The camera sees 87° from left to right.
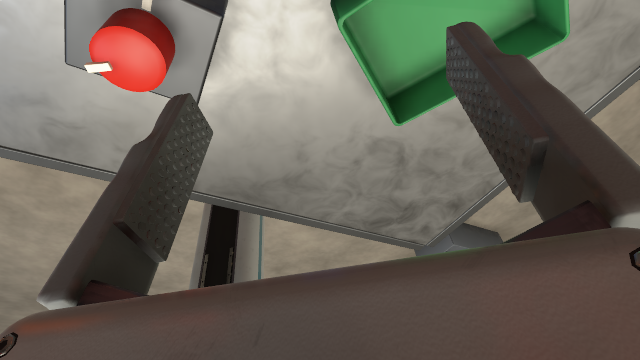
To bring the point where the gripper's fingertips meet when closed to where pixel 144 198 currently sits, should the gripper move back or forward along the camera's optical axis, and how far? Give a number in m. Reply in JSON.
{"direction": "back", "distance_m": 0.039}

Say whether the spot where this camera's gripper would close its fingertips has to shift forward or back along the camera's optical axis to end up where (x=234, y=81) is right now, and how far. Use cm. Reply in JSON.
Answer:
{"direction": "forward", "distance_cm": 31.8}

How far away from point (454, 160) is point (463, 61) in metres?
0.538

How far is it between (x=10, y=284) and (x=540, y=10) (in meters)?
3.124

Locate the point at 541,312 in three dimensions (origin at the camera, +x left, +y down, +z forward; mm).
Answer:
(-26, 15, 39)

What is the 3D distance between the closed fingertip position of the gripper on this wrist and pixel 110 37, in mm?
259

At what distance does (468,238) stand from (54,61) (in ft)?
7.311

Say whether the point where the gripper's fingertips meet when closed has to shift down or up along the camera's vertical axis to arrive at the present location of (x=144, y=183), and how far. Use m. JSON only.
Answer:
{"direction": "down", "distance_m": 0.041}

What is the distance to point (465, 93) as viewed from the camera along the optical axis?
0.380ft

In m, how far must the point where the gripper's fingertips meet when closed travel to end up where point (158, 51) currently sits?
0.245

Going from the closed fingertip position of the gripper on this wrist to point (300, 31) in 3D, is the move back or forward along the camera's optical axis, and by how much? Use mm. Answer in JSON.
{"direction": "forward", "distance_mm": 279}

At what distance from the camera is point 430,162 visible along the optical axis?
0.610m

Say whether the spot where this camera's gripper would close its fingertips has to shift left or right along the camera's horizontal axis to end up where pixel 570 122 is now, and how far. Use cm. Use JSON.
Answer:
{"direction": "right", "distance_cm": 5.7}

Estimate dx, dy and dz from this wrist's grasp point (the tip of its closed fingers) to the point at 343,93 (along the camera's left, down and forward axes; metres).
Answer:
(-0.036, -0.087, 0.348)

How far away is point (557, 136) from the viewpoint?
73 millimetres

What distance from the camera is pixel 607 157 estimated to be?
0.216 ft

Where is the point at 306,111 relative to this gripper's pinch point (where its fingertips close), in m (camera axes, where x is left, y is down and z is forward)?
(0.019, -0.064, 0.364)

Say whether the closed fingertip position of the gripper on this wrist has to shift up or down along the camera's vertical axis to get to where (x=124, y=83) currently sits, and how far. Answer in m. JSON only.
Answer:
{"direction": "up", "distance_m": 0.056}

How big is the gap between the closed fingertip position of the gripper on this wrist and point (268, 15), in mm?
311

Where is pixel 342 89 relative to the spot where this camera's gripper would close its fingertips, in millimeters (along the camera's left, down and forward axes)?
(-34, -91, 343)
